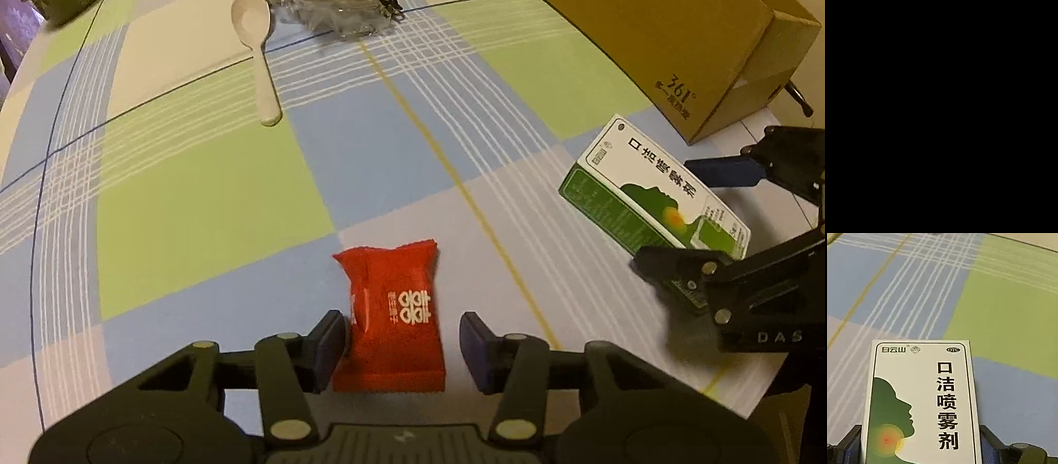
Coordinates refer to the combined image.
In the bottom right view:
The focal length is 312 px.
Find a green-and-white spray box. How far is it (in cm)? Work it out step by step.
Pixel: (921, 427)
Edge pixels: (861, 431), (979, 432)
Span in the image = √((979 - 861)² + (432 - 431)²) = 118 px
Actual span ≈ 4.4 cm
Distance from the camera = focal length × actual span / span in the image = 312 × 4.4 / 118 = 11.6 cm
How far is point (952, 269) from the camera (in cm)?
26.9
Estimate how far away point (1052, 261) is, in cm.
28.3
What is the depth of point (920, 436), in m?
0.111
